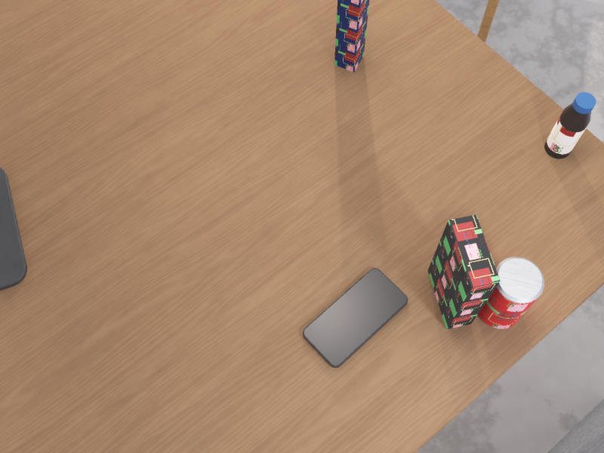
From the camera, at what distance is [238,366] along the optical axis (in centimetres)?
100.3

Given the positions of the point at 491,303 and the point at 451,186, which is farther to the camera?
the point at 451,186

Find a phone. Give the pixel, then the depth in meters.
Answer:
(355, 317), 1.024 meters

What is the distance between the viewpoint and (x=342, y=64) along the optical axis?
122.1cm

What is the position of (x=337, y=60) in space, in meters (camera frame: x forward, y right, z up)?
(1.219, 0.061, 0.289)

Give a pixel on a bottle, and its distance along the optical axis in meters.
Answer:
[570,126], 1.066 meters

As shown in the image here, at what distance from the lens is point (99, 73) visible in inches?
48.46

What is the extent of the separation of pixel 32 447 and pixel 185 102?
1.954 feet

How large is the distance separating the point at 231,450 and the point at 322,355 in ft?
0.59

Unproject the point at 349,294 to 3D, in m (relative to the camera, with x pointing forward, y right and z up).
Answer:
(1.040, 0.070, -0.102)

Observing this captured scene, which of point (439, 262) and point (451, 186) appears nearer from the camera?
point (439, 262)

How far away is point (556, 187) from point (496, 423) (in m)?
0.78

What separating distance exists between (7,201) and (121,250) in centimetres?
20.7

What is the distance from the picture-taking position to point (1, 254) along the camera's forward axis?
1072 mm

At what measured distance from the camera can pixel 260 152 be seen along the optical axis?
3.796ft

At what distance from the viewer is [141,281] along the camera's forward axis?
1.06 meters

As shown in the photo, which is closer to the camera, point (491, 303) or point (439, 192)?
point (491, 303)

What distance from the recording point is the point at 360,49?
3.933ft

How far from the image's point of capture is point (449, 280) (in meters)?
0.95
